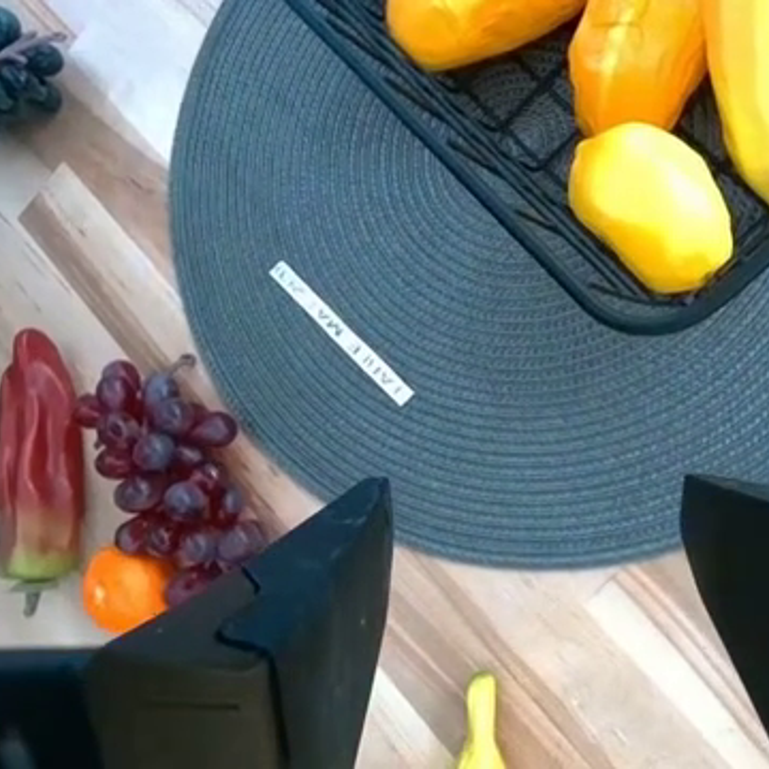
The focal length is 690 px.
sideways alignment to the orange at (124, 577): 6.9 inches left
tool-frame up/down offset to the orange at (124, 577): 5.6 inches down
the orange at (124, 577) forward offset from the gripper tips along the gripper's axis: 6.9 inches
